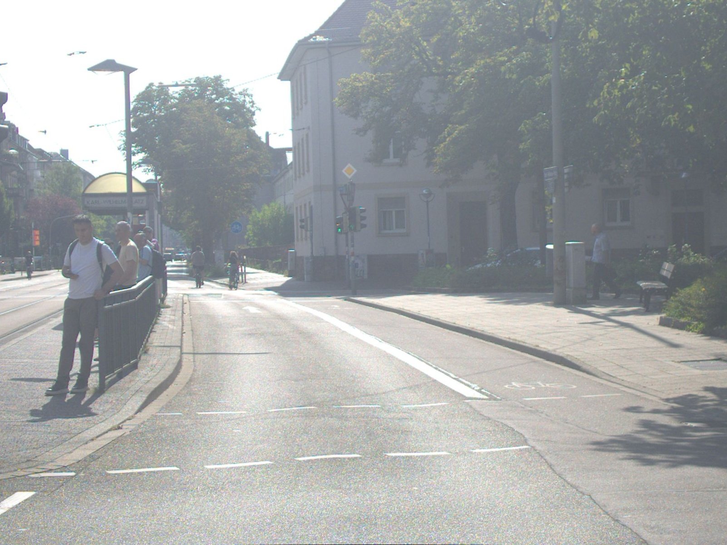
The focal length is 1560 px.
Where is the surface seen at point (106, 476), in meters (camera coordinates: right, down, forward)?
(-1.74, 1.37, 10.52)

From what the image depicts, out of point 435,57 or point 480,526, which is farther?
point 435,57

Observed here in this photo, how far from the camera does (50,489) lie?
10128 mm

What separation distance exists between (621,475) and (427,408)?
5515 millimetres

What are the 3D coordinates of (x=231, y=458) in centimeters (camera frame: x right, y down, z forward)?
(-96, 135, 1141)

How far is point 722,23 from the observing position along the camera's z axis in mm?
19608

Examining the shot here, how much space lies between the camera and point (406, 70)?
5871 centimetres

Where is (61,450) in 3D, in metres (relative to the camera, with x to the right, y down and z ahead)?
(-2.26, 1.32, 11.65)

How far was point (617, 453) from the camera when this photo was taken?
458 inches

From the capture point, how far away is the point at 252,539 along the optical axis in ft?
26.4

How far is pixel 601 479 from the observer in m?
10.3

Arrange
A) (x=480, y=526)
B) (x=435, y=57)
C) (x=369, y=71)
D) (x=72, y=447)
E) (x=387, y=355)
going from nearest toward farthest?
(x=480, y=526), (x=72, y=447), (x=387, y=355), (x=435, y=57), (x=369, y=71)

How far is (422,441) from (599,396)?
4322mm

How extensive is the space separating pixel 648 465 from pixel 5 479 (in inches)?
170

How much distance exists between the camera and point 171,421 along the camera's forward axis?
549 inches

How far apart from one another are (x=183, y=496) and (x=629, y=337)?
1438 centimetres

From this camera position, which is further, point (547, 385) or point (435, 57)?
point (435, 57)

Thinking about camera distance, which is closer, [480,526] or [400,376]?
[480,526]

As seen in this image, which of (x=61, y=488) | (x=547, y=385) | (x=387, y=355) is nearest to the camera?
(x=61, y=488)

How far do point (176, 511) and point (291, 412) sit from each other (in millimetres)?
5829

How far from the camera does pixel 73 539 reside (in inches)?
329

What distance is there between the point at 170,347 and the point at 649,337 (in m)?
6.97

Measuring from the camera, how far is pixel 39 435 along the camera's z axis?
12.5m
